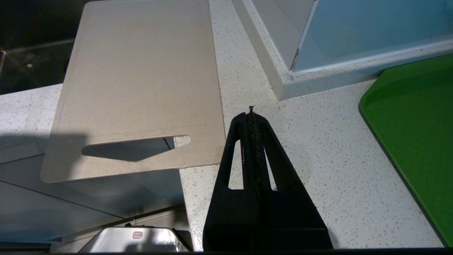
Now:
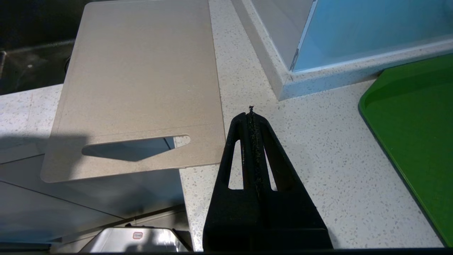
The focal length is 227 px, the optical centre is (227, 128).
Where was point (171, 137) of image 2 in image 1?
[171, 137]
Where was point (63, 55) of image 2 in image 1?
[63, 54]
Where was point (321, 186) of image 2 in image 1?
[321, 186]
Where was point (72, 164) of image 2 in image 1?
[72, 164]
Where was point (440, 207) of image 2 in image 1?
[440, 208]
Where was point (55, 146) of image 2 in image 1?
[55, 146]
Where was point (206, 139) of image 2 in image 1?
[206, 139]
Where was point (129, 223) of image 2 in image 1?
[129, 222]
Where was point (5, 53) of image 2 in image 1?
[4, 52]
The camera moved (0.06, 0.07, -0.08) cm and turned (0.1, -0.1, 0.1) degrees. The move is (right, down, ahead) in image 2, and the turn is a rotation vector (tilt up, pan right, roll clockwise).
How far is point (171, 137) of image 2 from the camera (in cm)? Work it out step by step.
Same point in image 1: (171, 137)
Lens distortion: small
Without the rotation = (171, 137) rotated by (-0.1, 0.1, -0.1) degrees = (171, 137)
Parallax in x = 171 - 171 = 0 px, too small to triangulate
Depth ~ 32.0 cm
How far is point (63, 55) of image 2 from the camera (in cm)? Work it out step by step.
Same point in image 1: (63, 54)
Lens distortion: small
Without the rotation = (63, 54) rotated by (-0.1, 0.1, -0.1) degrees = (64, 55)
Parallax in x = 64 - 63 = 1 px, too small to triangulate
Depth ~ 67.5 cm
